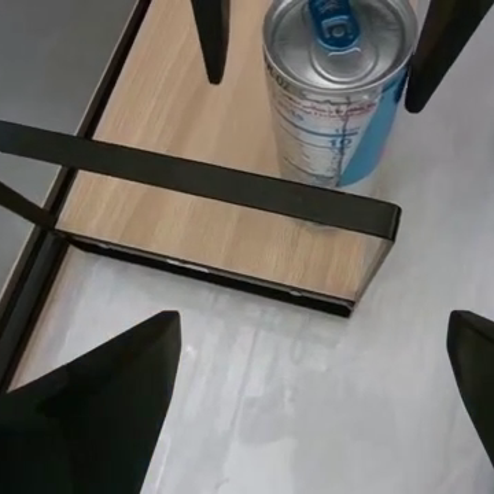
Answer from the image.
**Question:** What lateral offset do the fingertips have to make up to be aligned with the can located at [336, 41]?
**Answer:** Right: 1.2 centimeters.

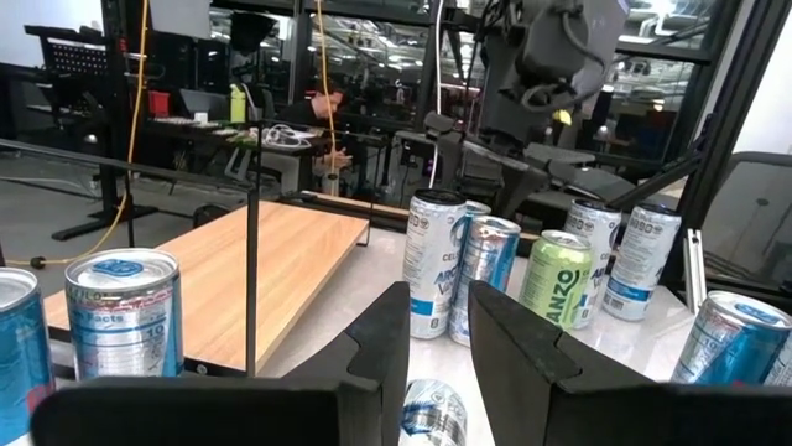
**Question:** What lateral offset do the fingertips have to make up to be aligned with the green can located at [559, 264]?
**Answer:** Right: 16.0 centimeters.

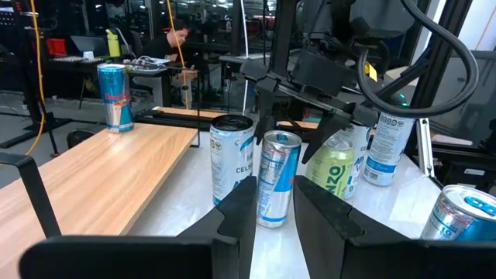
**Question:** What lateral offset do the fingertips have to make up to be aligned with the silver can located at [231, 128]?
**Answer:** Left: 3.4 centimeters.

